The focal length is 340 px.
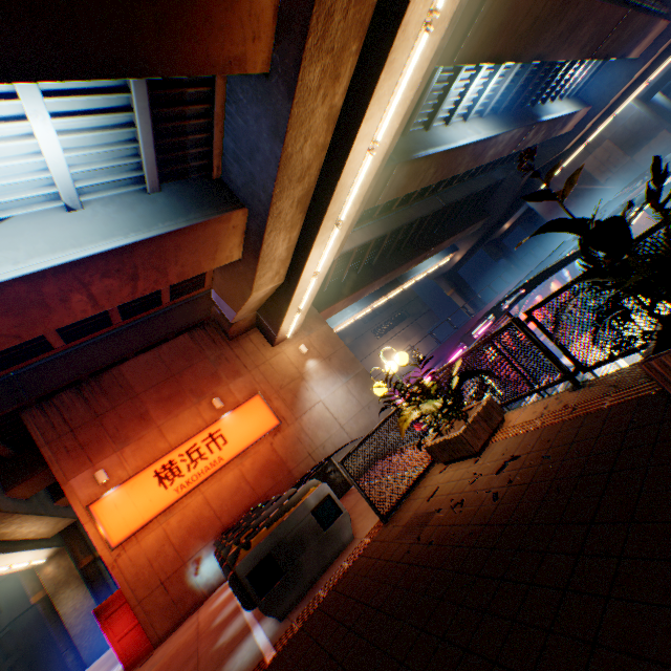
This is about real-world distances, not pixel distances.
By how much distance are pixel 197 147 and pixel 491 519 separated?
9.84 meters

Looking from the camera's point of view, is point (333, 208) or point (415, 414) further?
point (333, 208)

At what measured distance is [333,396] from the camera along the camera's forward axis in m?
15.8

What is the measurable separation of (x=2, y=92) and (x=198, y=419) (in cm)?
1078

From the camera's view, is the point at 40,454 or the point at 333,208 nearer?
the point at 333,208

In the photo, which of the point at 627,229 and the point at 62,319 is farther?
the point at 62,319

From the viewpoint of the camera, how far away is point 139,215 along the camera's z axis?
7.94 meters

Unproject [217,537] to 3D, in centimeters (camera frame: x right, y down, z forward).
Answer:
(-414, 709, 1178)

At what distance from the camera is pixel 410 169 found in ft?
45.9

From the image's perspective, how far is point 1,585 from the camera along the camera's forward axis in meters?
26.1

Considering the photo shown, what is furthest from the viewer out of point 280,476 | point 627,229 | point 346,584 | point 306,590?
point 280,476

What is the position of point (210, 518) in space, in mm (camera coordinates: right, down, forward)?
(-4470, 6527, 11969)

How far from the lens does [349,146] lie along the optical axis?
25.0 ft

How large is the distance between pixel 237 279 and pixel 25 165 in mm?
6009

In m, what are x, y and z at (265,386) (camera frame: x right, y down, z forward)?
(-3.11, 2.27, 14.96)

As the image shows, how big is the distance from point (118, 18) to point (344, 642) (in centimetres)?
805

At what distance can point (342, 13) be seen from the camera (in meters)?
5.56

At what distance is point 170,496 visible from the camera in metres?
11.7

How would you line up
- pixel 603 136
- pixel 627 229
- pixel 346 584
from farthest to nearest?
1. pixel 603 136
2. pixel 346 584
3. pixel 627 229

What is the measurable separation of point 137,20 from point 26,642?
39.8 m

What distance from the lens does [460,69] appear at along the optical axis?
12945 mm

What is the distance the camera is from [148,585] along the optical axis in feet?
34.8

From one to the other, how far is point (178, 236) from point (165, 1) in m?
4.53
